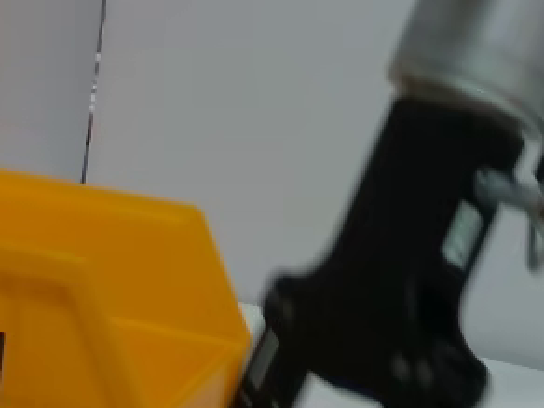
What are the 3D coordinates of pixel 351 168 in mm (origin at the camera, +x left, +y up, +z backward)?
(-57, 26, -818)

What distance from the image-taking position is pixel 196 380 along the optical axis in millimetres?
476

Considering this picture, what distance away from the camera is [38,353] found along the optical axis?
41.7 centimetres

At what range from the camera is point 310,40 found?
2.671 ft

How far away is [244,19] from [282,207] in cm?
14.0

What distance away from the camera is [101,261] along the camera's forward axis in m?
0.540

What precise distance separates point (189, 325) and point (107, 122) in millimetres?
362

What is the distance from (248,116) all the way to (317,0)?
98 millimetres

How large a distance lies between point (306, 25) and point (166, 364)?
357 millimetres

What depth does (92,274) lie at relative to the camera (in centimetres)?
40.6

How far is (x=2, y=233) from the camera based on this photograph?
549 mm

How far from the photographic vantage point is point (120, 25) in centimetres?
85.4

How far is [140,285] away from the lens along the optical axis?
1.764ft

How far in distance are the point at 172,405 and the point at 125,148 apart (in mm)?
446

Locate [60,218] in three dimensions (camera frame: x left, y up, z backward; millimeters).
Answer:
(99, -7, -542)

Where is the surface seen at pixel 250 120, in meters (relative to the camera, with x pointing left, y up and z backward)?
(0.016, 0.062, -0.835)

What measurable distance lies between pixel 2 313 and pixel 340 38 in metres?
0.445

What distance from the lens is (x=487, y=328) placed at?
805 millimetres
